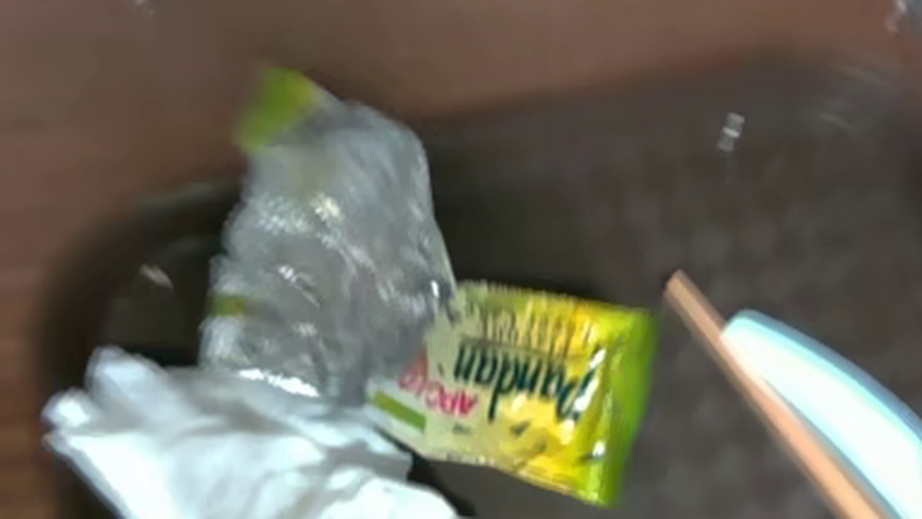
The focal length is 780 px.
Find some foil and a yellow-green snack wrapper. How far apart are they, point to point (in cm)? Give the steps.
Foil: pixel (318, 263), depth: about 22.1 cm
Yellow-green snack wrapper: pixel (524, 390), depth: about 22.5 cm
Difference in the image plane: about 6.9 cm
Depth difference = 22.5 - 22.1 = 0.4 cm
Distance = sqrt(difference in the image plane^2 + depth difference^2) = sqrt(6.9^2 + 0.4^2) = 6.9 cm
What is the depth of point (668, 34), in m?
0.275
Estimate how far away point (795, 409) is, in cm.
24.3
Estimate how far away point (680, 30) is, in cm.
27.6
